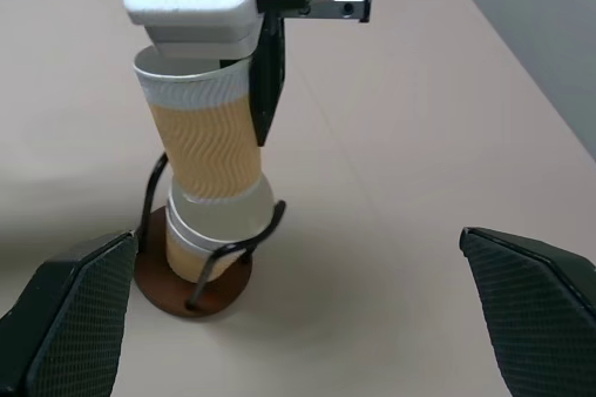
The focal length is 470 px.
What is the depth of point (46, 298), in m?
0.07
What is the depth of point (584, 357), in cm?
6.6
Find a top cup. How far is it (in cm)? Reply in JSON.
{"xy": [198, 99], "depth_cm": 22.1}
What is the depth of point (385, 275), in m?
0.45
